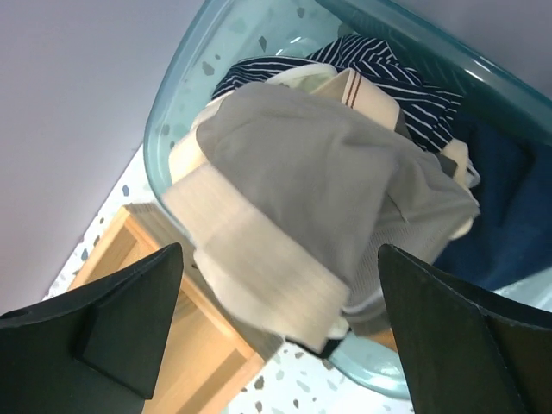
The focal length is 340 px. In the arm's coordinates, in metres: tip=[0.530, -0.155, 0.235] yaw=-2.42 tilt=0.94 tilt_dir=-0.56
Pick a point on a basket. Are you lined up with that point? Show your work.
Basket: at (185, 86)
Spot straight below the gripper: (296, 248)
Offset right in the picture ≈ -0.167 m
Offset up in the picture ≈ 0.151 m
Picture right, in the arm's axes = (cos(yaw), sin(yaw)) = (cos(-2.42), sin(-2.42)) = (-0.751, -0.661)
Picture up, in the arm's axes = (-sin(yaw), cos(yaw)) = (0.661, -0.751)
Move = offset right × picture right + offset up × picture up = -0.167 × (-0.751, -0.661) + 0.151 × (0.661, -0.751) = (0.225, -0.003) m
Target = tip + move = (0.530, -0.155) + (0.225, -0.003) = (0.755, -0.158) m
Distance to move = √(0.225² + (-0.003)²) = 0.225 m
Lined up (within 0.02 m)? 0.225 ≥ 0.02, so no
